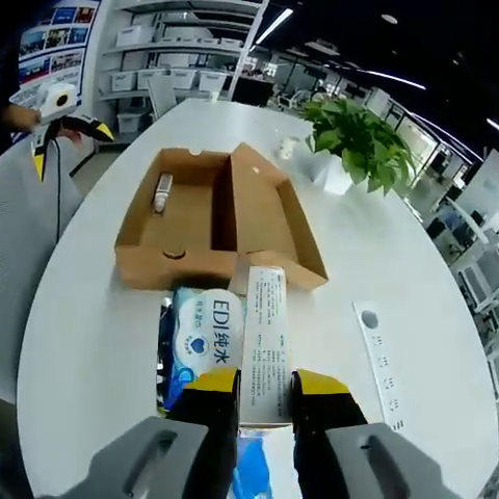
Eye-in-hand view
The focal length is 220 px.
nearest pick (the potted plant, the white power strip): the white power strip
